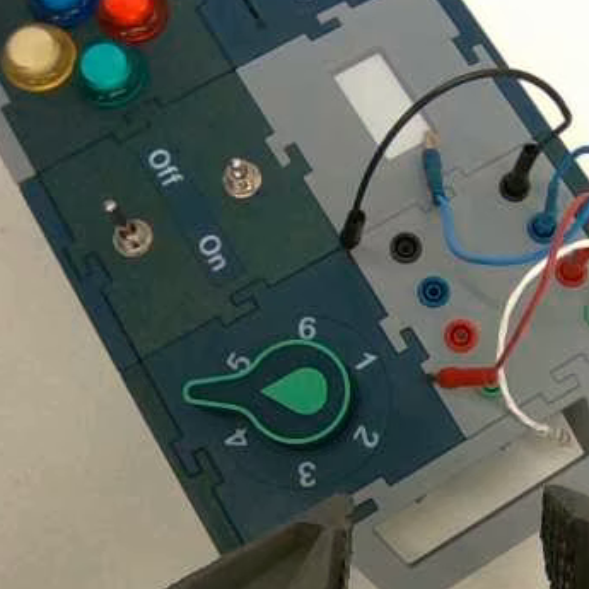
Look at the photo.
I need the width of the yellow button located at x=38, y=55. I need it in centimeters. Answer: 3.1
